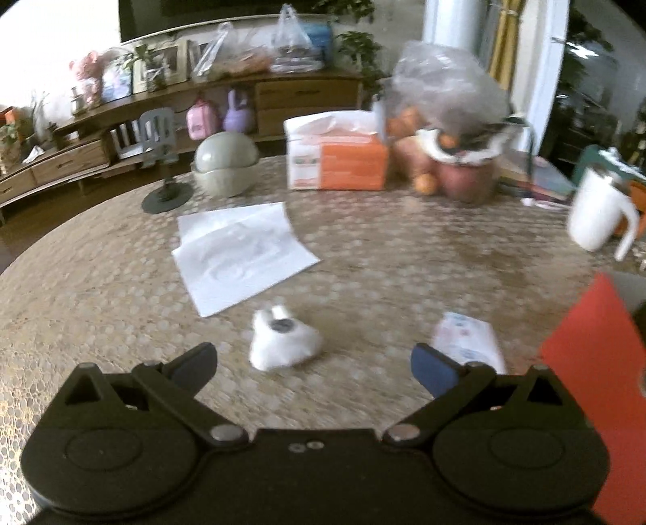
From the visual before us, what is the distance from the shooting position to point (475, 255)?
32.5 cm

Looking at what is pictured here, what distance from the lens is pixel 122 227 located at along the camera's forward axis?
350 mm

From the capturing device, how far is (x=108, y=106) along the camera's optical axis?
1145 millimetres

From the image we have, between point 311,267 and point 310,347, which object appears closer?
point 310,347

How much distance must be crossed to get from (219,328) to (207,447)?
20.2 centimetres

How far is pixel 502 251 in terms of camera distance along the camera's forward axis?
0.332 metres

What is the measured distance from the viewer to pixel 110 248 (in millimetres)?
320

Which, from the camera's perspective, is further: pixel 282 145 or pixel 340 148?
pixel 282 145

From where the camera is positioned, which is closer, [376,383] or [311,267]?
[376,383]

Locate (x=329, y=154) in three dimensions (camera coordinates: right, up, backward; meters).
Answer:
(0.016, 0.155, -0.365)

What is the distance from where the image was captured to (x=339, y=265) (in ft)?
1.005

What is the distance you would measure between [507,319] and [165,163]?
0.468 m

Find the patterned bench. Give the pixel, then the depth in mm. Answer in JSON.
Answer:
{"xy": [404, 250], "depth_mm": 324}

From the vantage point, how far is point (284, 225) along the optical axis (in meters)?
0.329

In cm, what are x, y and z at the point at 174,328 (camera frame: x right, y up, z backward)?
(-12.7, -4.7, -24.5)

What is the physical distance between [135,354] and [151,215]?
22.2cm

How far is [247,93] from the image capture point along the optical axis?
1.294m

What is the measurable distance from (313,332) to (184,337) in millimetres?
114
